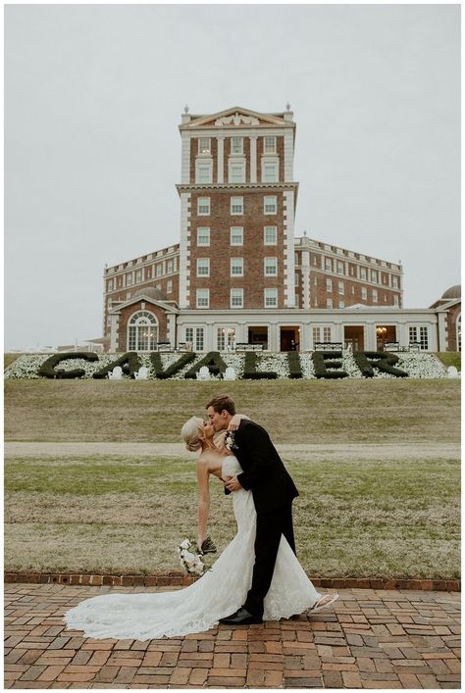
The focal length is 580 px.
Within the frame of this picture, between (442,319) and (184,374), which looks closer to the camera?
(184,374)

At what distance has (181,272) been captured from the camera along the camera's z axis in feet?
153

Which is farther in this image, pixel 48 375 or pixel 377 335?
pixel 377 335

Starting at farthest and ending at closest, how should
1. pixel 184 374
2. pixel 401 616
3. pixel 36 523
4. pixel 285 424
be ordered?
pixel 184 374
pixel 285 424
pixel 36 523
pixel 401 616

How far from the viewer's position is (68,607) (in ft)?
18.7

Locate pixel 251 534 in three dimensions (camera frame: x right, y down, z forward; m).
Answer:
(0.17, 1.70, 5.26)

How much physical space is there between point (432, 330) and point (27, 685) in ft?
138

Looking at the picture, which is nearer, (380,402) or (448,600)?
(448,600)

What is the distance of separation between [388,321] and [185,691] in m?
41.3

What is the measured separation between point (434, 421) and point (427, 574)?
1683 centimetres

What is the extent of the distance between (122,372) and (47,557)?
2626cm

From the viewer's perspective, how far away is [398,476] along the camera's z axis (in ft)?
36.9

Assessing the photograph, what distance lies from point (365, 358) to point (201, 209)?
20.6m

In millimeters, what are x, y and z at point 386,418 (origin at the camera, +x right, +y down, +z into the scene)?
(6052, 2823, 22953)

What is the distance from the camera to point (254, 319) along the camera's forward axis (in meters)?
43.4

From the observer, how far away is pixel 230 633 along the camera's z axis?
4.98 metres

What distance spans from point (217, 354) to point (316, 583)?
28.9 metres

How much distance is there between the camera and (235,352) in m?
36.8

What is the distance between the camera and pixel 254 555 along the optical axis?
5254mm

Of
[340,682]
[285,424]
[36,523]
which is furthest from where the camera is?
[285,424]

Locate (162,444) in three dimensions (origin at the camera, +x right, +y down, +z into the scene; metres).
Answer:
(-2.26, 3.16, 18.73)

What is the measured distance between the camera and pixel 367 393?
26469 mm

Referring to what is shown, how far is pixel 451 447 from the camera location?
56.5ft
